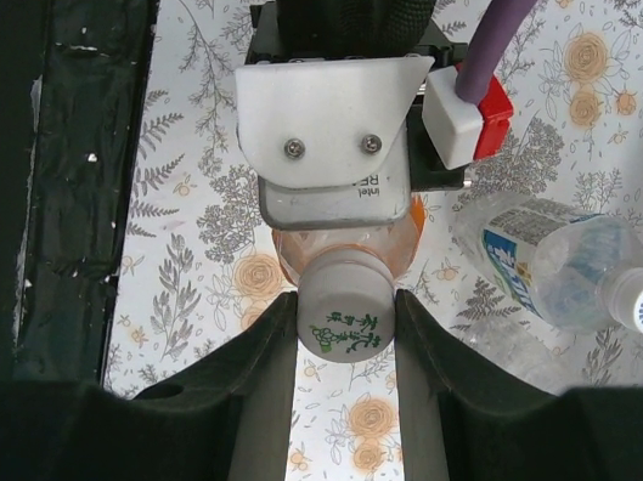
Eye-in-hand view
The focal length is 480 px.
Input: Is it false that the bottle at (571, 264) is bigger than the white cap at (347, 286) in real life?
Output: no
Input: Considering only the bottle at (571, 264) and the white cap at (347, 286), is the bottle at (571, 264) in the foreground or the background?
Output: the background
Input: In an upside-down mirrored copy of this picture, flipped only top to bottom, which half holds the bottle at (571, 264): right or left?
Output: right
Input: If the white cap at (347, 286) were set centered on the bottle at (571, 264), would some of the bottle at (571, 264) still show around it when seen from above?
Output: yes
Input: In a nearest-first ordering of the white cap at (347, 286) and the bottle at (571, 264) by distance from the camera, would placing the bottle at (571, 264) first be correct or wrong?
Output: wrong
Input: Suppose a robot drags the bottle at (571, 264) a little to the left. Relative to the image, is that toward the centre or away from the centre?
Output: toward the centre
